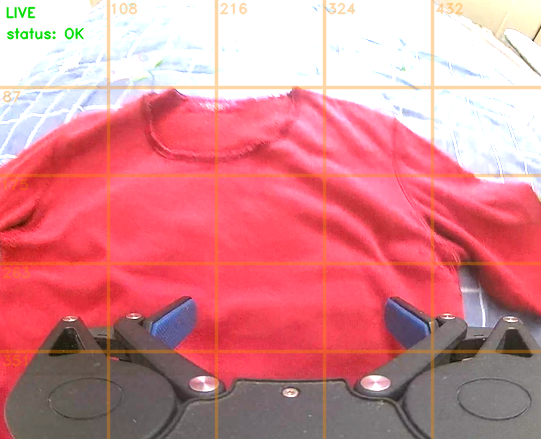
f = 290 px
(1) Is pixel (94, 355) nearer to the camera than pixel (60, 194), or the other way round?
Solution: Pixel (94, 355)
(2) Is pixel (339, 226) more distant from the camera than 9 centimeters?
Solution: Yep
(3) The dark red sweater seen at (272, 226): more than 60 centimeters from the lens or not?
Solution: Nope
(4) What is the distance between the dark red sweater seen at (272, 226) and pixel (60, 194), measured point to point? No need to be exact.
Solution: About 21 centimeters
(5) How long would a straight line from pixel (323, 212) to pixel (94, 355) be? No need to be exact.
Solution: About 19 centimeters
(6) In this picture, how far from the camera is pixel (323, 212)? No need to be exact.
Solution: About 22 centimeters
